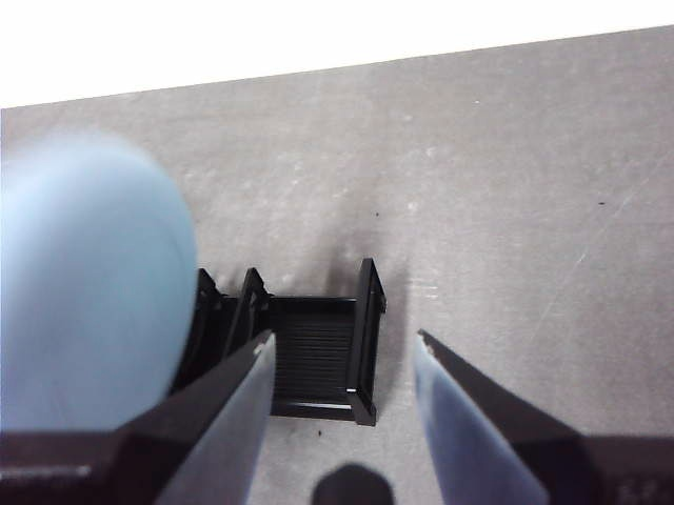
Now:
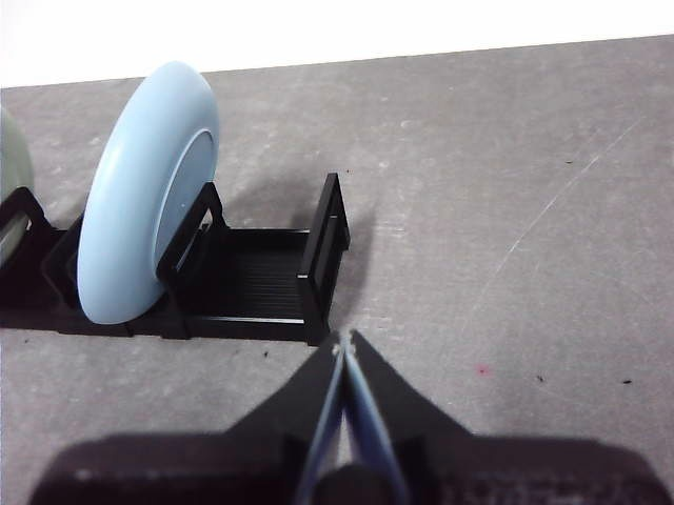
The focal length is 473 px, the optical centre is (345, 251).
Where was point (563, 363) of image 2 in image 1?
hidden
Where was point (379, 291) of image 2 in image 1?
hidden
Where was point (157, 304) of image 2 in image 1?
hidden
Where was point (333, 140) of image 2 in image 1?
[359, 174]
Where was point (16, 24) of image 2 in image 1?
[23, 47]
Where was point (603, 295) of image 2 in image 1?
[634, 369]
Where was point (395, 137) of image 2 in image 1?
[422, 169]
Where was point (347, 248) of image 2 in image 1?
[383, 312]
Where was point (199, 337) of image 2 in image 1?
hidden
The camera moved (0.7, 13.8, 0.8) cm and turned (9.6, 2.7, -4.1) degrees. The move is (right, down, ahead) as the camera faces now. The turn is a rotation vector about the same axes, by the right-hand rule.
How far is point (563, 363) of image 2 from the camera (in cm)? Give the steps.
Same point in image 1: hidden, so can't triangulate
Depth ≈ 32.2 cm
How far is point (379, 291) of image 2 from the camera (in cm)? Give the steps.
Same point in image 1: hidden, so can't triangulate
Depth ≈ 39.3 cm
